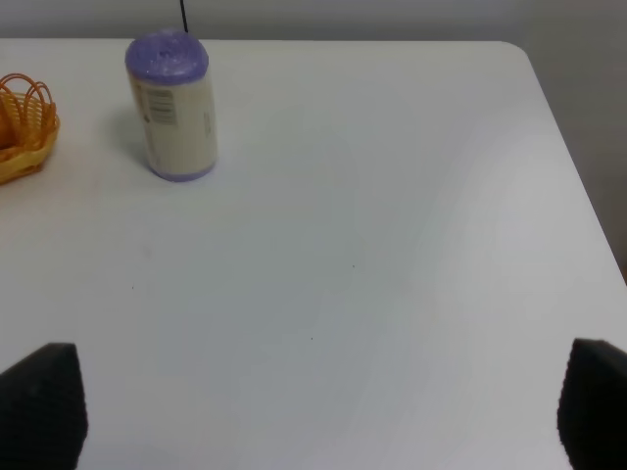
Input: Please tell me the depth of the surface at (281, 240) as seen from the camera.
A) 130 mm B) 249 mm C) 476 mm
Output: C)
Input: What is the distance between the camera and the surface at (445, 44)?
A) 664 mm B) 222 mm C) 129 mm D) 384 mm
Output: A)
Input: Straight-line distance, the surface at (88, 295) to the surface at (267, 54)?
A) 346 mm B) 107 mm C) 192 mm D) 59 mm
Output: A)
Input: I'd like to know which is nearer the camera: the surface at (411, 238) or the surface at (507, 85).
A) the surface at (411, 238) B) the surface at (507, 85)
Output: A)
